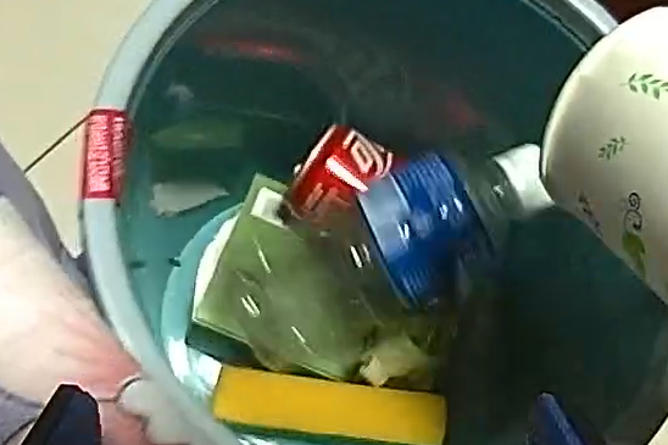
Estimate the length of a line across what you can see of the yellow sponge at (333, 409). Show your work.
Real size ≈ 11.4 cm
Edges: (212, 393), (445, 425)
Apparent size = √((445 - 212)² + (425 - 393)²) = 235 px
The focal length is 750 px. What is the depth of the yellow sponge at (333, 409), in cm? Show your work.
Depth = focal length × real size / apparent size = 750 × 11.4 / 235 = 36.4 cm
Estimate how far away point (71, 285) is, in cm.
17.7
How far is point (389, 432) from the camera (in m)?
0.347
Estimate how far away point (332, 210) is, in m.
0.394
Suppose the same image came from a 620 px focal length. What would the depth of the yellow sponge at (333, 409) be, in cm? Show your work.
Depth = focal length × real size / apparent size = 620 × 11.4 / 235 = 30.1 cm
